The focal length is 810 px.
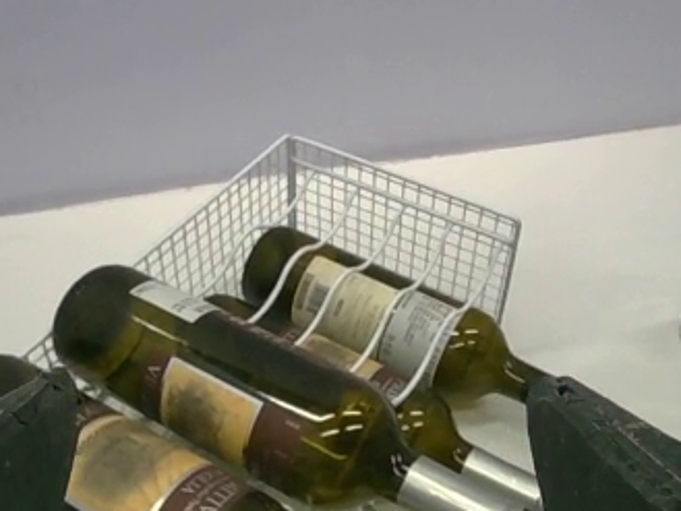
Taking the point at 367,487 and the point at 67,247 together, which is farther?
the point at 67,247

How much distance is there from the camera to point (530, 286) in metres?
0.74

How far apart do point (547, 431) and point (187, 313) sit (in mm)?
338

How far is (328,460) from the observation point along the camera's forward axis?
404 millimetres

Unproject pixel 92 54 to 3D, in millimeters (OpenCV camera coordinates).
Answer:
(-225, -181, 740)

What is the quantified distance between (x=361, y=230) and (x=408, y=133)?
0.14 meters

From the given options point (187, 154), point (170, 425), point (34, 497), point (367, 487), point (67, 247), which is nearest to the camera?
point (34, 497)

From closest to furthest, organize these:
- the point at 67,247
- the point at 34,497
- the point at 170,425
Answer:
the point at 34,497 → the point at 170,425 → the point at 67,247

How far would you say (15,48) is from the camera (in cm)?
71.9

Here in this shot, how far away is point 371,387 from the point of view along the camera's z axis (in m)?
0.43

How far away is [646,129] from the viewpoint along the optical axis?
0.96 m

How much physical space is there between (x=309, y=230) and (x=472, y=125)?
0.785 ft

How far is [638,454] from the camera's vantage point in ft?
0.34

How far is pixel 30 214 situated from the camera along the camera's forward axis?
0.81 metres

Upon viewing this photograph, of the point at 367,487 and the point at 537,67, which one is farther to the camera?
the point at 537,67

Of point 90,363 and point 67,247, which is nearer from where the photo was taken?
point 90,363

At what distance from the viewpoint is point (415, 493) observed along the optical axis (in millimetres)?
405

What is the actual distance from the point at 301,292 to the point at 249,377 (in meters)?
0.21

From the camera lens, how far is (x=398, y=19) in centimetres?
79.6

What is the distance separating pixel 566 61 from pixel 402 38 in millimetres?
193

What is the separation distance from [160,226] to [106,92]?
136 millimetres

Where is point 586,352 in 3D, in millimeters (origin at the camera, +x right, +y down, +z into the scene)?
(208, 82, 681)

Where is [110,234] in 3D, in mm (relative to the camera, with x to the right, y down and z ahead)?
(-223, -20, 788)
